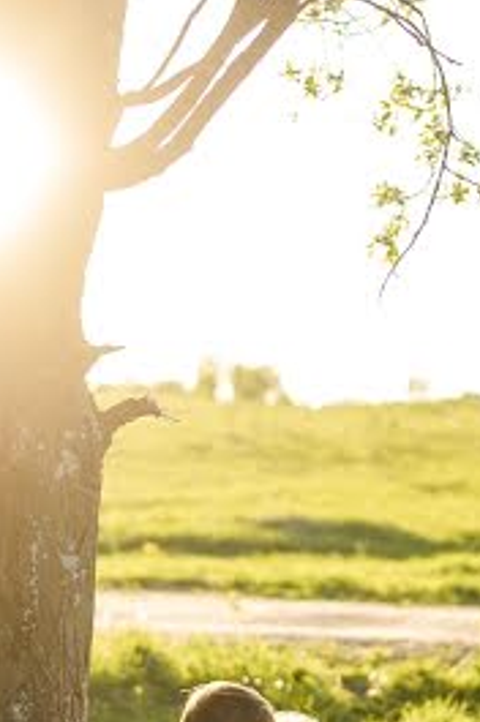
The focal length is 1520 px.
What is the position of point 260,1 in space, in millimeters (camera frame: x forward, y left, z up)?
(5191, -71, 1190)

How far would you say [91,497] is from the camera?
5.35 meters

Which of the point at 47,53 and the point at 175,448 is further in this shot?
the point at 175,448

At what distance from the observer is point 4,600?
5153mm

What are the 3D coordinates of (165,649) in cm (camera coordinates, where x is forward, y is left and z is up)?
(1193, 60, -229)

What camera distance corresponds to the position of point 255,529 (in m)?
26.4

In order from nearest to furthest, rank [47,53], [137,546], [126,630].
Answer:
[47,53] → [126,630] → [137,546]

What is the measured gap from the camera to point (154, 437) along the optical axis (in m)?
43.1

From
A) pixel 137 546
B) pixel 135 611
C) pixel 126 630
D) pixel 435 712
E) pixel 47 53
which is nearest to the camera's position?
pixel 47 53

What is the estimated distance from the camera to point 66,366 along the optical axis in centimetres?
533

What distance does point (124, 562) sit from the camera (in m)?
21.0

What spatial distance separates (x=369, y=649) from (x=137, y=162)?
8.32m

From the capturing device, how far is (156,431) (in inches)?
1735

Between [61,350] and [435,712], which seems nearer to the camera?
[61,350]

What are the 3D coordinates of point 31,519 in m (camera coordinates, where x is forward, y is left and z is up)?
(5.16, 0.71, -0.54)

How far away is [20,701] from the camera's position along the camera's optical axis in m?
5.17

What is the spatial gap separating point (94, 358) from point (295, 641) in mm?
8396

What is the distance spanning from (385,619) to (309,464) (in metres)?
25.3

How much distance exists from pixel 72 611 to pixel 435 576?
15.9m

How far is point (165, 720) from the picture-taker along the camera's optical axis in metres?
10.4

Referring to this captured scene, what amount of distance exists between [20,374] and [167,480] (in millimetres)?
31074

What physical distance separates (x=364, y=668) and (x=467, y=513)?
61.9 feet

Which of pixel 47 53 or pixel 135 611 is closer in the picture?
pixel 47 53
